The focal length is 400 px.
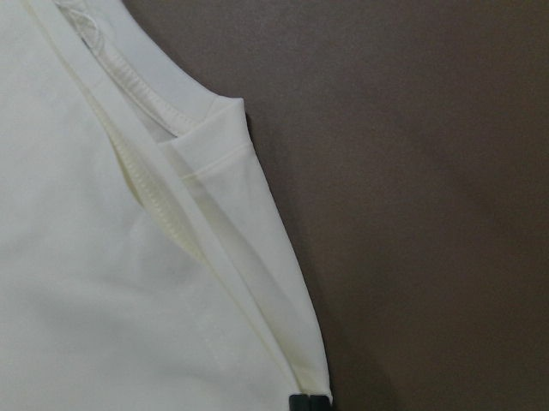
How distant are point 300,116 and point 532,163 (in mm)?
104

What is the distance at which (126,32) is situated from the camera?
0.20m

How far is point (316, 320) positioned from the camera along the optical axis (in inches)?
6.89

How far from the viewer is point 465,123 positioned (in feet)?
0.58

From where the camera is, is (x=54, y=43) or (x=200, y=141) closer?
(x=200, y=141)

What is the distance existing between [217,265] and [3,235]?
0.12 metres

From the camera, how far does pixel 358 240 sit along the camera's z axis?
179mm

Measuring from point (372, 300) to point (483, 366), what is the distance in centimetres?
5.2

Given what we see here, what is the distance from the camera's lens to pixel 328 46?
0.19 meters

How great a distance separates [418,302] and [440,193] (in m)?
0.05

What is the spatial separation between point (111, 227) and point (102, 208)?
1.1 cm

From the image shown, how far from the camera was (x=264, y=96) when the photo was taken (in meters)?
0.20

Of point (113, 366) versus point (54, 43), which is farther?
point (54, 43)

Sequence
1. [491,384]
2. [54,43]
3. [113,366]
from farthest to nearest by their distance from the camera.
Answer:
[54,43], [113,366], [491,384]

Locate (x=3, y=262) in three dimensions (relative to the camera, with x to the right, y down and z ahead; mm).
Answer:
(-142, 30, 205)

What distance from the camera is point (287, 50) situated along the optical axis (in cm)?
19.6

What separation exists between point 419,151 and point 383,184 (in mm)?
22

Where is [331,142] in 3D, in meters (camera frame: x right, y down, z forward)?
(0.026, -0.029, 0.187)

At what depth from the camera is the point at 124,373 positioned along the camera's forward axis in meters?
0.19

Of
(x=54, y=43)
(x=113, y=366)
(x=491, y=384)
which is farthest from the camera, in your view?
(x=54, y=43)

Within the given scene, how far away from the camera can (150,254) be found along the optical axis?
7.51 inches

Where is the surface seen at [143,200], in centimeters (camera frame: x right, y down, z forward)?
(-6.4, -0.2, 19.3)
